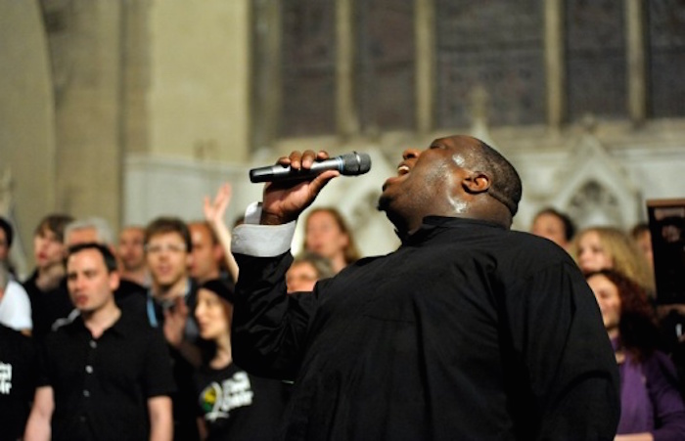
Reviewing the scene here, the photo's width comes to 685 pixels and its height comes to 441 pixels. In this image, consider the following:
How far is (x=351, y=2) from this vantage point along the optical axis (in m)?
21.1

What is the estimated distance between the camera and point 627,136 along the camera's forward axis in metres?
19.4

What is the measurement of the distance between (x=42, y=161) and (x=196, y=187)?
143 cm

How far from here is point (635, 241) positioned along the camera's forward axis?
460 inches

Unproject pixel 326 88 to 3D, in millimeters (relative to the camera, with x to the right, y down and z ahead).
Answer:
(-156, -1277, 21448)

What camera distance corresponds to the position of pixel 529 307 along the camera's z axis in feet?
15.2

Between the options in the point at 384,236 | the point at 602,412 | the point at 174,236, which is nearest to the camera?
the point at 602,412

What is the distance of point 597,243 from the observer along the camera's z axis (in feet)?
33.0

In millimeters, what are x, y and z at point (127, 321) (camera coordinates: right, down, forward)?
(-934, 438, 9648)

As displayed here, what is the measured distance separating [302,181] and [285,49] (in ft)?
53.5

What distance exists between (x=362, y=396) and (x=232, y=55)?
1666 cm

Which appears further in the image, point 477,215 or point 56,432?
point 56,432

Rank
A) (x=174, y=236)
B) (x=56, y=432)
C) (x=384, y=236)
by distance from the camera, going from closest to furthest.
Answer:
(x=56, y=432) → (x=174, y=236) → (x=384, y=236)

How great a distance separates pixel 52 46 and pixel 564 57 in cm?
466

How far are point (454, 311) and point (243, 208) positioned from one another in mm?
16059

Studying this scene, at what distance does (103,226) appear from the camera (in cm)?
1213

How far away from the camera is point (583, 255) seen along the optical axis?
10065 mm

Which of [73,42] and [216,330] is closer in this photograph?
[216,330]

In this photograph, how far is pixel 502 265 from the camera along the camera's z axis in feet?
15.6

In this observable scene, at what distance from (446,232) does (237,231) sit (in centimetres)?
59

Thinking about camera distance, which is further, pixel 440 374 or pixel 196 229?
pixel 196 229

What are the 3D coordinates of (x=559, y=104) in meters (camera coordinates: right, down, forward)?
(1.97, -1.06, 20.12)

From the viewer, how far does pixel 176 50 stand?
20.4 metres
